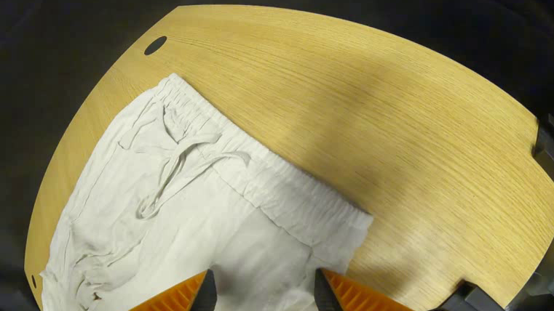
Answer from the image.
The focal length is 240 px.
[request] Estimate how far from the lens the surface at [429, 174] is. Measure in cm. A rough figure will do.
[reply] Roughly 14 centimeters.
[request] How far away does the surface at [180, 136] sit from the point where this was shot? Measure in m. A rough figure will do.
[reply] Roughly 0.21 meters.
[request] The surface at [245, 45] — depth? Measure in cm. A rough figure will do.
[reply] Roughly 25 centimeters.
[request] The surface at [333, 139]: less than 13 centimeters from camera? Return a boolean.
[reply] False
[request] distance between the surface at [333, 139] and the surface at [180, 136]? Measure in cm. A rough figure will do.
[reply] Roughly 14 centimeters.
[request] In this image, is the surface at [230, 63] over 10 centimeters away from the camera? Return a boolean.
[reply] True
